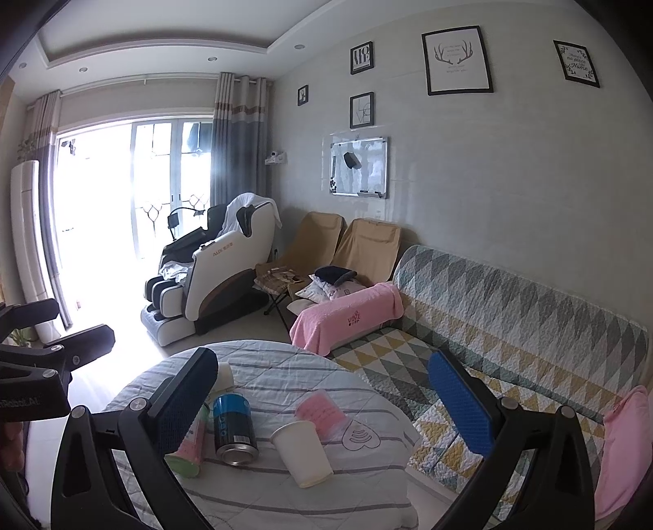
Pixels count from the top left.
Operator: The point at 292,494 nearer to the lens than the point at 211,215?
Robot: yes
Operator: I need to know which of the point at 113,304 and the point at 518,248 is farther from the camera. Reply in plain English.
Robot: Comparing the point at 518,248 and the point at 113,304, the more distant object is the point at 113,304.
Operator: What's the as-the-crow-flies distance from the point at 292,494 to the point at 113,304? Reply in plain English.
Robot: The point at 113,304 lies at a distance from the point at 292,494 of about 2.90 m.
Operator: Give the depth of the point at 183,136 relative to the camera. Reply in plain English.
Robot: The z-distance from the camera to the point at 183,136 is 2.24 m.
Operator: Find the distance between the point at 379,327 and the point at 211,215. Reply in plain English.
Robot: The point at 379,327 and the point at 211,215 are 1.90 m apart.
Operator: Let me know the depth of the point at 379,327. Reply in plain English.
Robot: The distance from the camera to the point at 379,327 is 1.34 m.
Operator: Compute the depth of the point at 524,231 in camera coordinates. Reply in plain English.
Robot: The point at 524,231 appears at a camera distance of 0.95 m.
